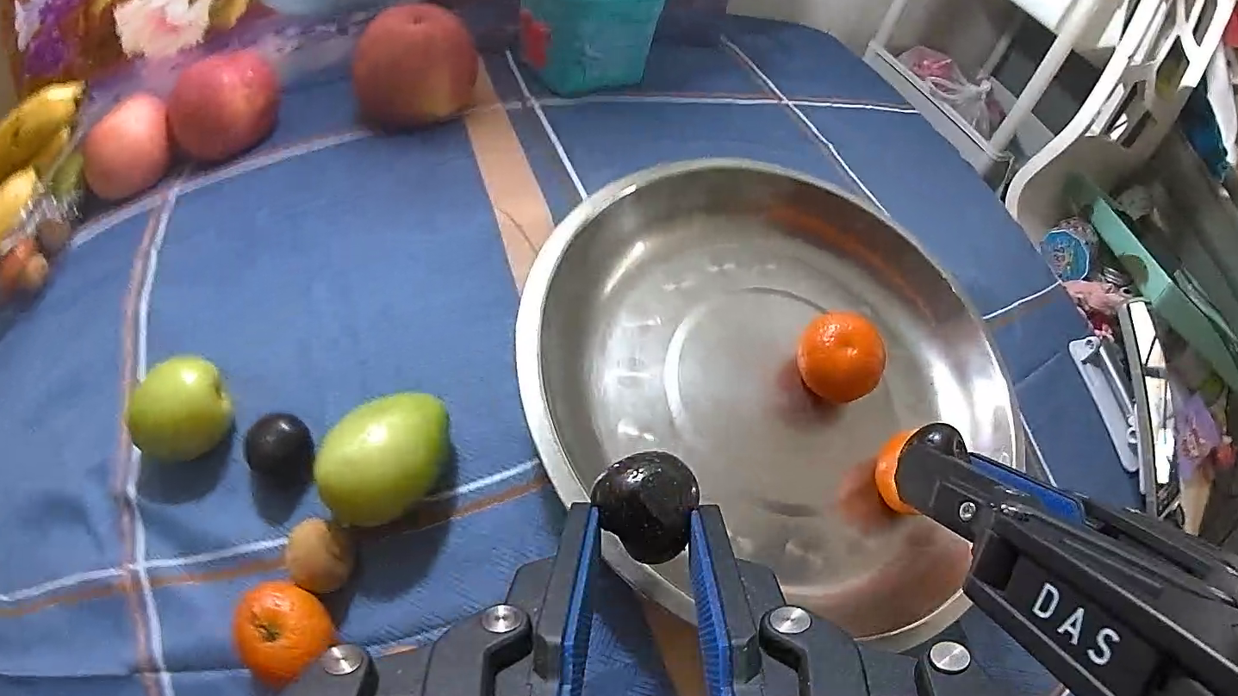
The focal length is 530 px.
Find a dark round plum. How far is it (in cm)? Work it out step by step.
Location: (643, 492)
Edge pixels: (617, 537), (687, 465)
Size in the image = sqrt((687 - 617)**2 + (537 - 465)**2) = 100 px
Real size ~ 2.5 cm
Distance = focal length * real size / size in the image = 530 * 2.5 / 100 = 13.2 cm
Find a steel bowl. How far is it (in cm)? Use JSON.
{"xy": [562, 288], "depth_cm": 20.0}
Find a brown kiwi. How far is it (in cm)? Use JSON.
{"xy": [320, 554], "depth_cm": 14.1}
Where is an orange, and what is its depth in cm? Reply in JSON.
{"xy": [281, 629], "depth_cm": 11.9}
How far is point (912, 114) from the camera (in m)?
0.420
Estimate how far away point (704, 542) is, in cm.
11.0
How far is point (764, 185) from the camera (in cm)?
25.4
